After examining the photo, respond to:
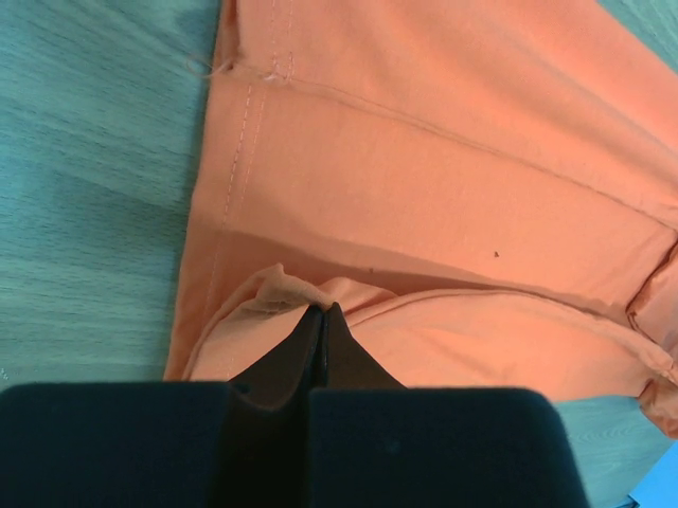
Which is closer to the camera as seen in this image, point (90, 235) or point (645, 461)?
point (90, 235)

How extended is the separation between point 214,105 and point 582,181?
0.682ft

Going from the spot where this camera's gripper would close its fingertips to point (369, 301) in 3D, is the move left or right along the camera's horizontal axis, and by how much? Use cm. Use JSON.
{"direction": "right", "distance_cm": 1.9}

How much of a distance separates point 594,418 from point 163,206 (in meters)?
0.51

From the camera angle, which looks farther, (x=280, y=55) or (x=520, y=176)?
(x=520, y=176)

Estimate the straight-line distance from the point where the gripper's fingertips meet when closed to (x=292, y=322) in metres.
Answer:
0.04

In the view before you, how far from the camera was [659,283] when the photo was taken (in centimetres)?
34.1

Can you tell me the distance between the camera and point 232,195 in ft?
0.51

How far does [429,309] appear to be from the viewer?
8.83 inches

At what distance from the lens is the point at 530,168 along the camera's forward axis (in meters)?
0.22

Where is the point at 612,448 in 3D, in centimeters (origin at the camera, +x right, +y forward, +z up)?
(36.5, 55.3, -25.4)

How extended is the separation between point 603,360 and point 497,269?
198 mm

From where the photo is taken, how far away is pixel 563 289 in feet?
0.95

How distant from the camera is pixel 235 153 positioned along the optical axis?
0.15m

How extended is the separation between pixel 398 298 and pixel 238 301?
3.24 inches

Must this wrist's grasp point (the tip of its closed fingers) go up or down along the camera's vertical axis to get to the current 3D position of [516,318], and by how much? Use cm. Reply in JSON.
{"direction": "down", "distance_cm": 2.2}

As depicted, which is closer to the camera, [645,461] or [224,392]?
[224,392]

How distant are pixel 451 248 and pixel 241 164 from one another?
120 millimetres

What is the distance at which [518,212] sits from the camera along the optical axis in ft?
0.75

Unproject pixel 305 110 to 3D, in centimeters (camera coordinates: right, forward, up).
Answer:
(-1.3, 15.1, 5.4)

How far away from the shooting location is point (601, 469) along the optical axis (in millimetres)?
576

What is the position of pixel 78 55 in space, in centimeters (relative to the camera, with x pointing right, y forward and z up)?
(-7.5, 11.7, 5.8)

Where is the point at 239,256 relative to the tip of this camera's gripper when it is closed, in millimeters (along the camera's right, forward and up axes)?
(-35, 18, 18)

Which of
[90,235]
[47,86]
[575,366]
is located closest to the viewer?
[47,86]

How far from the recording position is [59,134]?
4.88 inches

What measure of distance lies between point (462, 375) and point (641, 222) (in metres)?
0.17

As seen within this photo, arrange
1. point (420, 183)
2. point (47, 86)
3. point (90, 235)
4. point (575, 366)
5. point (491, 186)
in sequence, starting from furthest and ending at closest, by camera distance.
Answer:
1. point (575, 366)
2. point (491, 186)
3. point (420, 183)
4. point (90, 235)
5. point (47, 86)
